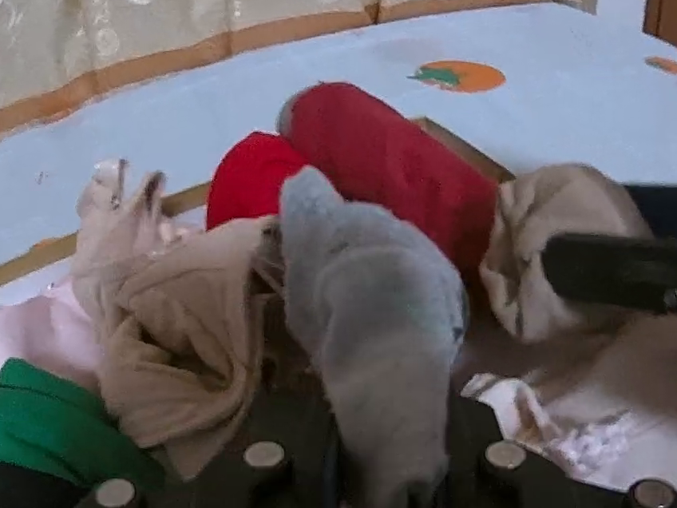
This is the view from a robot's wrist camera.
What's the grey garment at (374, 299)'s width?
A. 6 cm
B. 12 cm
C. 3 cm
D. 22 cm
C.
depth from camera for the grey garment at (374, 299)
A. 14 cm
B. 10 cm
B.
